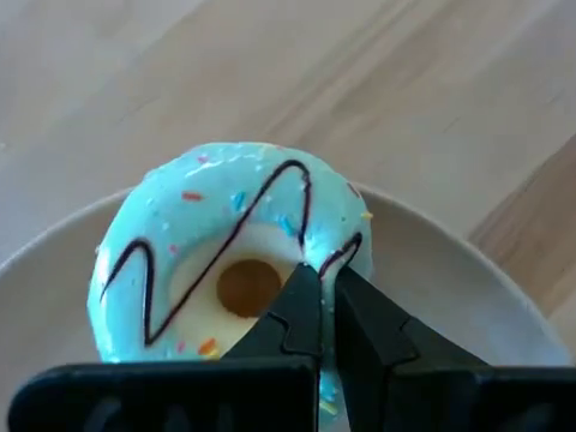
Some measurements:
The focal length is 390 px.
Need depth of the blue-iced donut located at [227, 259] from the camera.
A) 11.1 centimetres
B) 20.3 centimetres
A)

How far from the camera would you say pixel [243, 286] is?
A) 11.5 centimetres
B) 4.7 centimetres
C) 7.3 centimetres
A)

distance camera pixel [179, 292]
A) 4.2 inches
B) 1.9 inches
A)

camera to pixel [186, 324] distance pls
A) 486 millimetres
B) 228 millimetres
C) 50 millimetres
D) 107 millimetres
D)

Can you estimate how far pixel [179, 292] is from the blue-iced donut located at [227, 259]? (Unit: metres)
0.016 metres

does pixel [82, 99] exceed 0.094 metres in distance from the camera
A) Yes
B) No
A)

